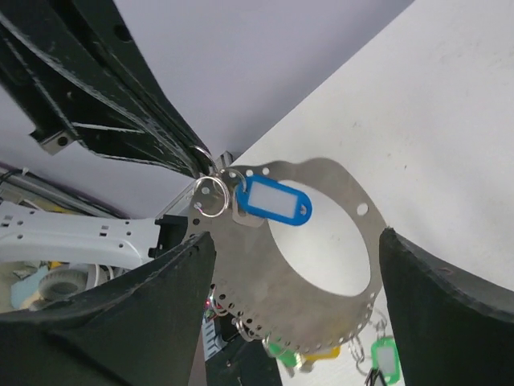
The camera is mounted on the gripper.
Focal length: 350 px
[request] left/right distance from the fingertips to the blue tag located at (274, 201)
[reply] left: 1.4 centimetres
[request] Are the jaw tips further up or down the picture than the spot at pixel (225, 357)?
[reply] up
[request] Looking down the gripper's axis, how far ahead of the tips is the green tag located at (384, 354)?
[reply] 2.3 centimetres
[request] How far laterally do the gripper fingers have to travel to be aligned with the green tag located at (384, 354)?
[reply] right: 9.1 centimetres
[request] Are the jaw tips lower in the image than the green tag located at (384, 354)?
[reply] no
